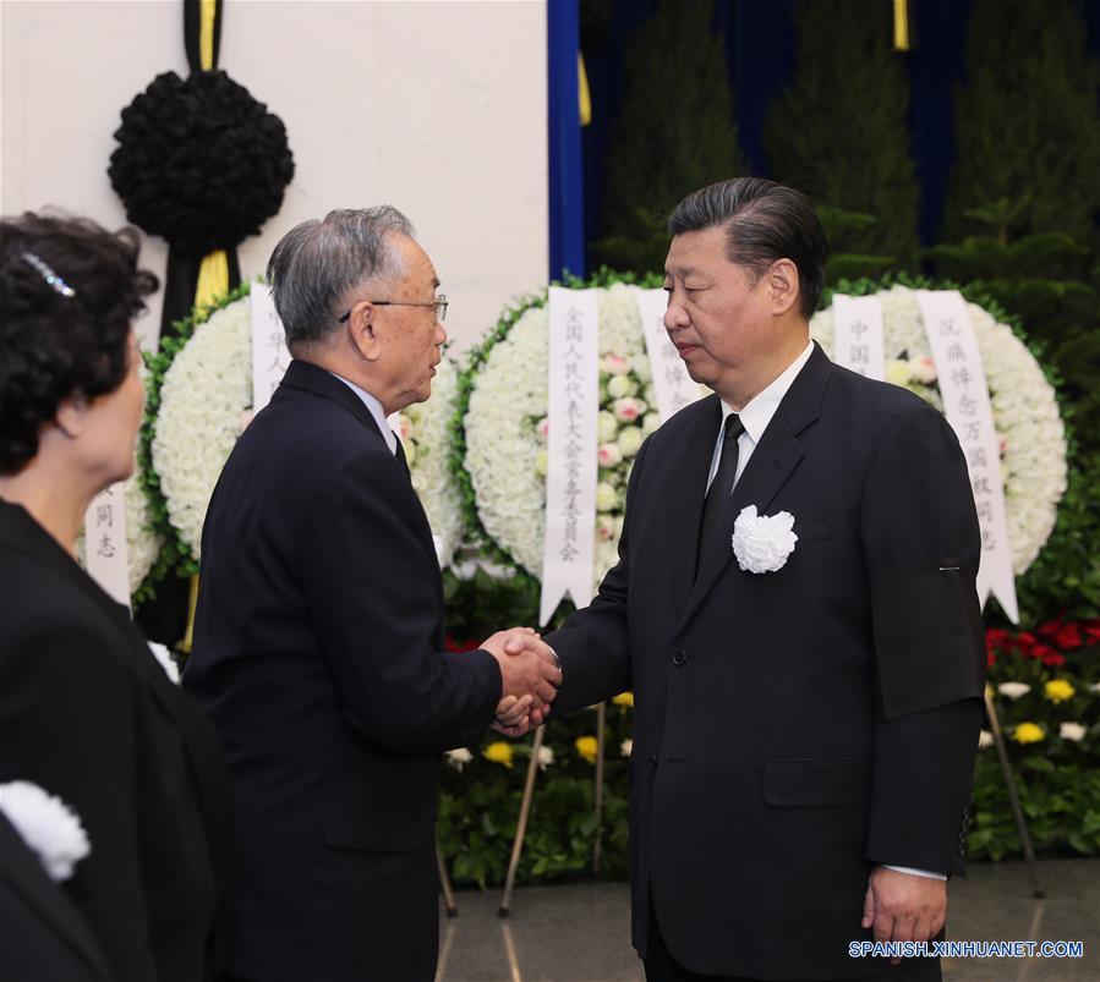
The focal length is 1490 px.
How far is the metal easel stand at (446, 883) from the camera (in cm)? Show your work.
Edges: (436, 845), (454, 918)
Actual span ~ 21.0 cm
Span in the image = sqrt((454 - 436)**2 + (918 - 845)**2) = 75 px
Depth = focal length * actual span / span in the image = 1490 * 21.0 / 75 = 417.2 cm
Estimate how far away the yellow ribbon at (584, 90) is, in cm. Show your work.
Edges: (582, 53), (583, 126)
Actual span ~ 30.9 cm
Span in the image = sqrt((583 - 582)**2 + (126 - 53)**2) = 73 px
Depth = focal length * actual span / span in the image = 1490 * 30.9 / 73 = 630.7 cm
